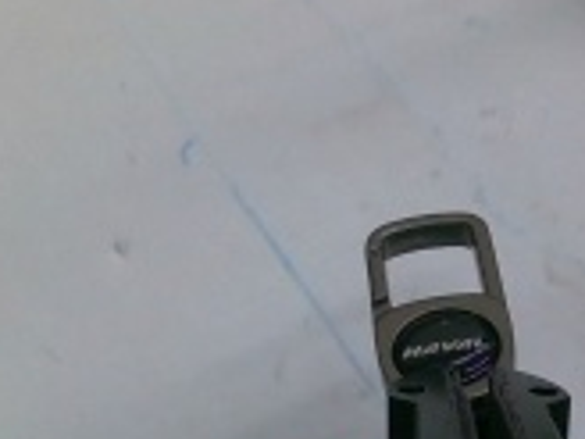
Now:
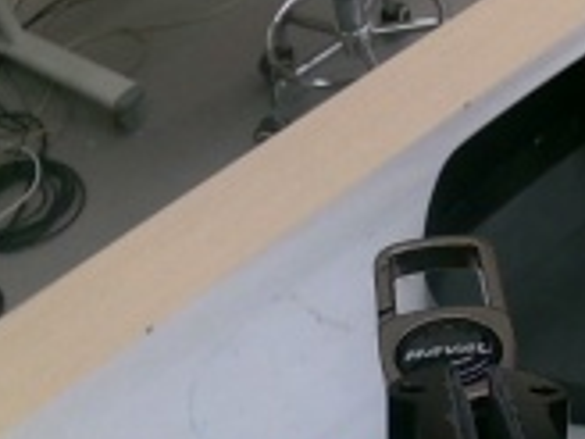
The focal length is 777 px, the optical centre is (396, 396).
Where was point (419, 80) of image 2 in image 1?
out of view
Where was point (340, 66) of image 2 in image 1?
out of view
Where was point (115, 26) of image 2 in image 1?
out of view
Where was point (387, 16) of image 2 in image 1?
out of view
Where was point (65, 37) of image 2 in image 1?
out of view
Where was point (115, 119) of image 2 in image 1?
out of view
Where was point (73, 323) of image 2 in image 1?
out of view
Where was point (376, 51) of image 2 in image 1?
out of view
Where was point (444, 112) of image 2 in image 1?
out of view
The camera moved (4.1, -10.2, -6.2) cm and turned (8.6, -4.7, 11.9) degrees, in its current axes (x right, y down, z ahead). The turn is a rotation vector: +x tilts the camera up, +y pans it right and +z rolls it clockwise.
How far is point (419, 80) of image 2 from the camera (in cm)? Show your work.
Match in image 1: out of view, so can't triangulate
Depth ≈ 43.7 cm
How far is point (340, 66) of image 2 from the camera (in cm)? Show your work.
Match in image 1: out of view, so can't triangulate
Depth ≈ 134.7 cm
